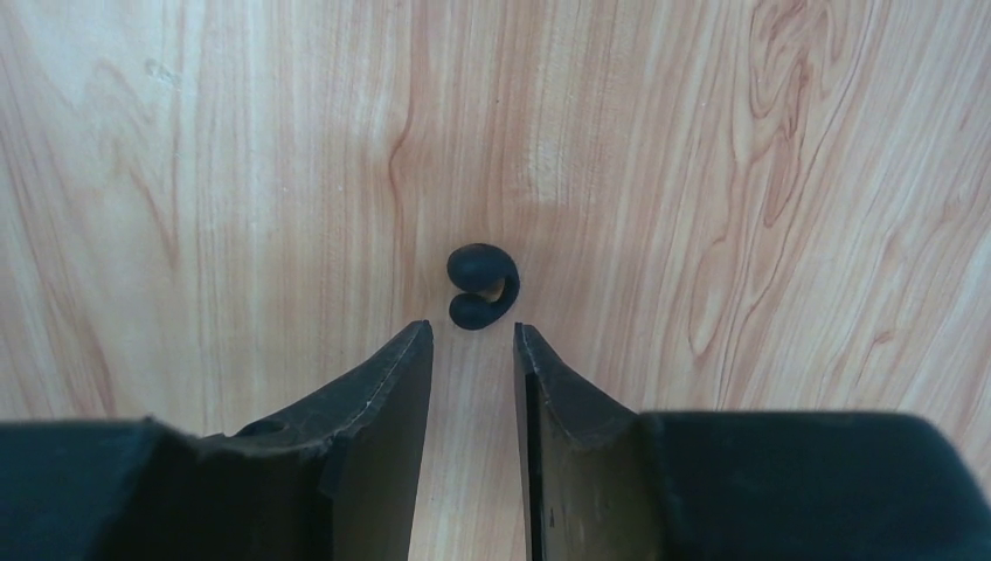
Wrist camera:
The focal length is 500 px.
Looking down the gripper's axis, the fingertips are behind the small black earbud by 0.018 m.
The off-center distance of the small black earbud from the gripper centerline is 0.003 m to the right.
